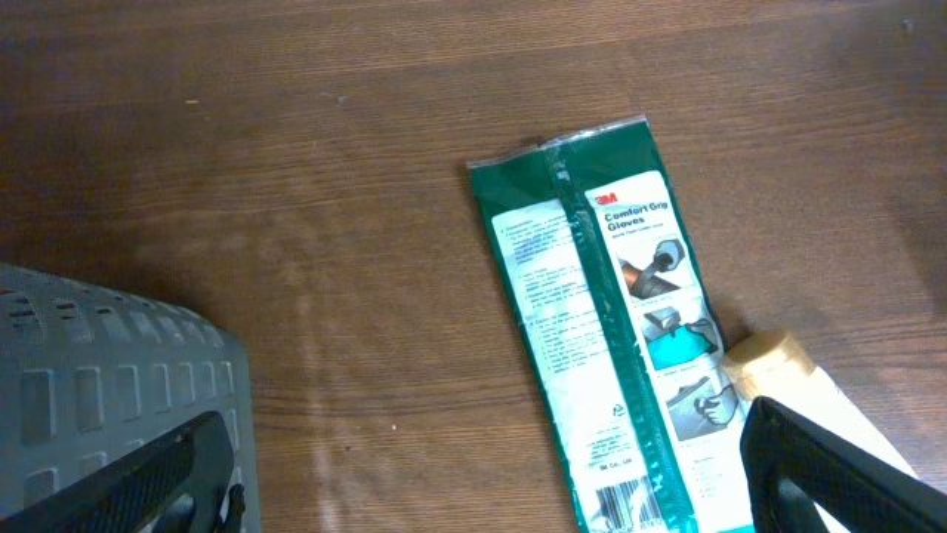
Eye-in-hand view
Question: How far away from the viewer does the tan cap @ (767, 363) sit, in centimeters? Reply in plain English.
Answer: The camera sees the tan cap @ (767, 363) at a depth of 29.4 cm.

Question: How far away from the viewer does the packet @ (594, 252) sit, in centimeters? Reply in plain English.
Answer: The camera sees the packet @ (594, 252) at a depth of 33.9 cm.

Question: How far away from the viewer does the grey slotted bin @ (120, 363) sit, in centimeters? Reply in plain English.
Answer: The camera sees the grey slotted bin @ (120, 363) at a depth of 21.6 cm.

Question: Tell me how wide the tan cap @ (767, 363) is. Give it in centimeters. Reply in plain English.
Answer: The span of the tan cap @ (767, 363) from edge to edge is 4.7 cm.

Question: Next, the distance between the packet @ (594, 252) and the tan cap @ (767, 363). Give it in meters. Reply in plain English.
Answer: Straight-line distance, the packet @ (594, 252) to the tan cap @ (767, 363): 0.127 m.

